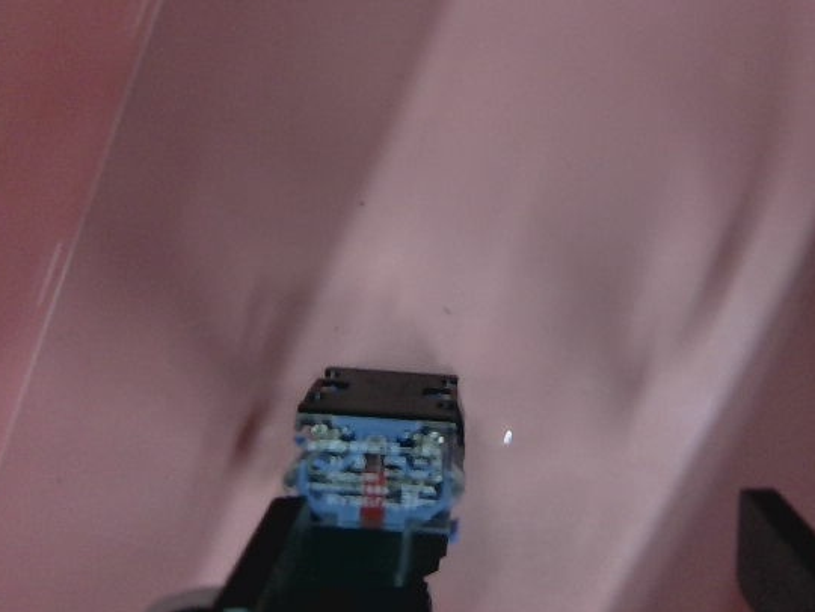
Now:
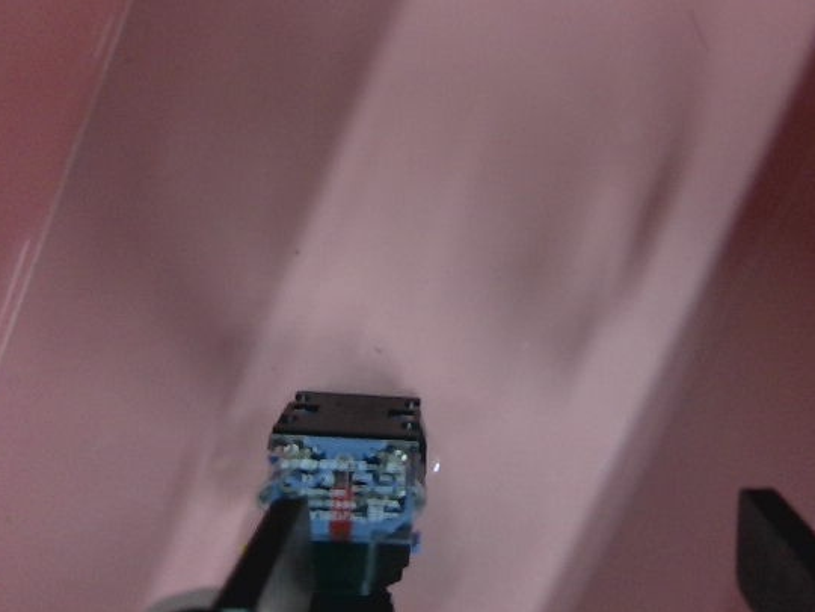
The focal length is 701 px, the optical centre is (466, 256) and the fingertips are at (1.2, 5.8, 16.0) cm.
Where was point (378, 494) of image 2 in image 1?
[412, 479]
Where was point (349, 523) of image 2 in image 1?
[381, 510]
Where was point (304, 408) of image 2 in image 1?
[333, 385]
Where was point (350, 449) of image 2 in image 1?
[383, 430]
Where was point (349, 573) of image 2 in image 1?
[381, 563]
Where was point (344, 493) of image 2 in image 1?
[376, 477]
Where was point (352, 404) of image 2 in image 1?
[385, 381]
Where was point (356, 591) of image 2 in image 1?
[390, 582]
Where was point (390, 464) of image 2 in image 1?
[425, 447]
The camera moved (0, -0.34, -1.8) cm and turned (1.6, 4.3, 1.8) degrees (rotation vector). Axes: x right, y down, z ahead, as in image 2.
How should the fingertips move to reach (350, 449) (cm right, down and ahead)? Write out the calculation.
Match in image 1: (383, 430)
Lens distortion: small
Without the rotation = (383, 430) rotated by (-1.6, -4.3, -1.8) degrees = (334, 457)
Disparity in x = 334 - 350 = -16 px
Pixels from centre = 334 - 466 = -132 px
Depth = (focal length * move right - pixels from centre * move ahead) / disparity = (701 * 0 - (-132) * (-1.8)) / (-16) = (0 - 237.6) / (-16) = -237.6 / (-16) = 14.8 cm
Right of the camera = (x - centre x) * depth / focal length = (350 - 466) * 14.8 / 701 = -2.4 cm
Down from the camera = (y - centre y) * depth / focal length = (449 - 256) * 14.8 / 701 = 4.1 cm
Offset = (right, down, depth) - fingertips = (-2.4, 4.1, 14.8) - (1.2, 5.8, 16.0) = (-3.6, -1.7, -1.2) cm
Between the fingers? no
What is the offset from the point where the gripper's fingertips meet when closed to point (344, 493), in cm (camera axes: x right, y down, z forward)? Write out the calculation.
Match in image 1: (376, 477)
Lens distortion: small
Without the rotation = (376, 477) rotated by (-1.6, -4.3, -1.8) degrees = (328, 505)
Disparity in x = 328 - 344 = -16 px
Pixels from centre = 328 - 466 = -138 px
Depth = (focal length * move right - pixels from centre * move ahead) / disparity = (701 * 0 - (-138) * (-1.8)) / (-16) = (0 - 248.4) / (-16) = -248.4 / (-16) = 15.5 cm
Right of the camera = (x - centre x) * depth / focal length = (344 - 466) * 15.5 / 701 = -2.7 cm
Down from the camera = (y - centre y) * depth / focal length = (493 - 256) * 15.5 / 701 = 5.2 cm
Offset = (right, down, depth) - fingertips = (-2.7, 5.2, 15.5) - (1.2, 5.8, 16.0) = (-3.9, -0.6, -0.5) cm
Between the fingers? maybe
